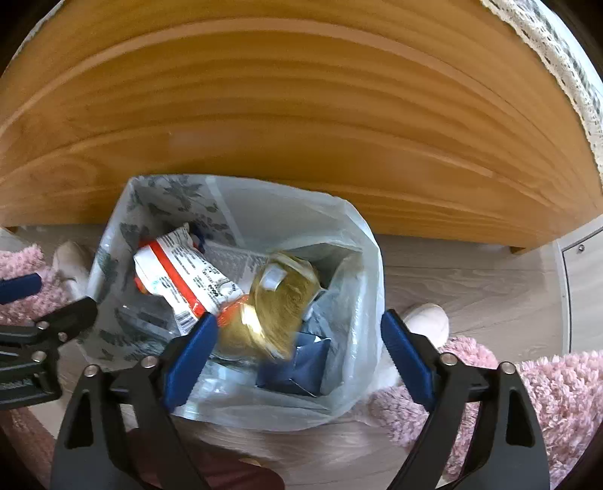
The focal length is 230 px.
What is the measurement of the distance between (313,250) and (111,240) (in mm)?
220

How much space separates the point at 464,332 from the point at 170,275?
53.8 centimetres

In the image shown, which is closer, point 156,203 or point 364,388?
point 364,388

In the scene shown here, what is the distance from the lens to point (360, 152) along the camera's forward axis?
0.181m

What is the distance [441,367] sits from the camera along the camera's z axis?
0.219ft

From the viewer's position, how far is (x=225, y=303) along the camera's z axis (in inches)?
7.82

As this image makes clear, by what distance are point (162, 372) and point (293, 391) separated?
14.8 cm

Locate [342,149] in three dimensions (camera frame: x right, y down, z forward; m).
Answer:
(0.036, -0.084, 0.180)

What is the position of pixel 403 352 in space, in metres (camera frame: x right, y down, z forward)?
(0.045, 0.044, 0.087)

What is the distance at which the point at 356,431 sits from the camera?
0.989 ft

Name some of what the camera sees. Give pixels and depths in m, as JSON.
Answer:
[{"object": "blurred golden wrapper", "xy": [278, 309], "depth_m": 0.214}, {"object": "lined bin", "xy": [361, 263], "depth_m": 0.196}, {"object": "red-and-white packet", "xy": [184, 279], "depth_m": 0.191}]

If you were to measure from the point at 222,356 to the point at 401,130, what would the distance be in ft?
0.929

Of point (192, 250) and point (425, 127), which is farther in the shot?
point (192, 250)

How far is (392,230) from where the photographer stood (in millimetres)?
340

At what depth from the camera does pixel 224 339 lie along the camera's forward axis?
0.698 ft

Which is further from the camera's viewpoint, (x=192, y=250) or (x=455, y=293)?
(x=455, y=293)

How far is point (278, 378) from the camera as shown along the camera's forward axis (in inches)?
7.18

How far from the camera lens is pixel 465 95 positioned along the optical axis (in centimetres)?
10.3
